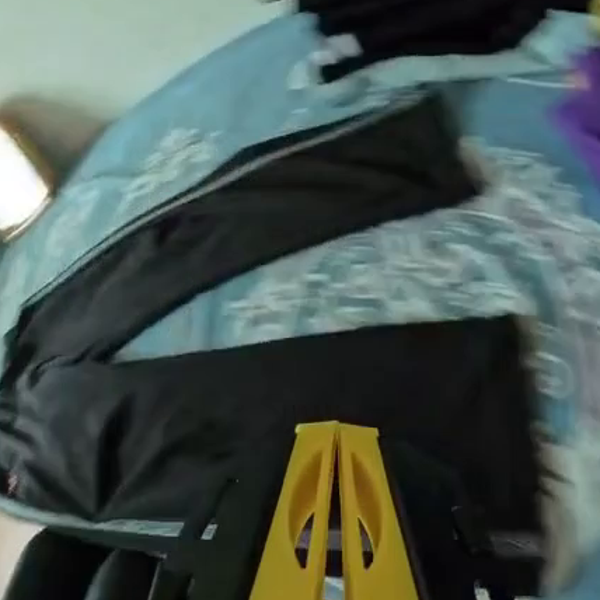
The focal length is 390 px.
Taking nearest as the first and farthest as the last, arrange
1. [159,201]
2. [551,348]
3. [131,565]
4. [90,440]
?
[551,348] < [131,565] < [90,440] < [159,201]

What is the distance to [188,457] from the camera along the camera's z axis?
35.5cm

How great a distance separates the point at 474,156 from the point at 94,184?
0.912 metres

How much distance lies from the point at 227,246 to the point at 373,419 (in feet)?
0.971

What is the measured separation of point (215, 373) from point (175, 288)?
16.3cm

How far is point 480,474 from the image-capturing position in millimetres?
224

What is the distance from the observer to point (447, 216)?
0.346 metres

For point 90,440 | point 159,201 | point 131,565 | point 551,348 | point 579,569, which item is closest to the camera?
point 579,569

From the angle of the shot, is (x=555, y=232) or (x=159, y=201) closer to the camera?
(x=555, y=232)

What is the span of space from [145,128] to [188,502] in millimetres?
880

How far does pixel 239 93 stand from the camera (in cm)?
71.4

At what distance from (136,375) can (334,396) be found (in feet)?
0.885

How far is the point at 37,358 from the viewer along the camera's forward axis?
0.698 m

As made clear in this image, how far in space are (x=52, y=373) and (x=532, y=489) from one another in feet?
2.281

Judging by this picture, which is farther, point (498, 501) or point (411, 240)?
point (411, 240)

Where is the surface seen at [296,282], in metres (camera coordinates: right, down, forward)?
(-0.004, -0.018, 0.404)

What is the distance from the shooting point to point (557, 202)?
0.297 meters

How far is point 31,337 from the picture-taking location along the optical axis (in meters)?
0.732

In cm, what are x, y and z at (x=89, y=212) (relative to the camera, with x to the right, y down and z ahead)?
(-49.2, -23.5, 89.0)

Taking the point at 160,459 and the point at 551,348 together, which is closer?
the point at 551,348

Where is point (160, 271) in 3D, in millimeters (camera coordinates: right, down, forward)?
(-193, -47, 547)

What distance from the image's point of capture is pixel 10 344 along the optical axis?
775 mm

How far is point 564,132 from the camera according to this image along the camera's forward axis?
32.8cm
